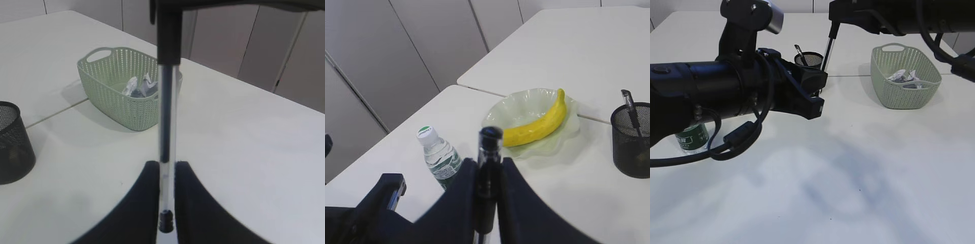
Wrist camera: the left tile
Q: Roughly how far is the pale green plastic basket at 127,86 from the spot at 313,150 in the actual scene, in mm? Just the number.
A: 393
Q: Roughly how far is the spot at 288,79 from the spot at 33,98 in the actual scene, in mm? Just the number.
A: 1435
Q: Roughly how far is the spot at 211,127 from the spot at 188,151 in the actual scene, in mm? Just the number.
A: 93
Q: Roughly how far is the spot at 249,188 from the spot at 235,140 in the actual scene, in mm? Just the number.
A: 115
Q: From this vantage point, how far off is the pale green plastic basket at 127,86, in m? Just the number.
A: 0.508
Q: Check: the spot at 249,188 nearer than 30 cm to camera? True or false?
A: false
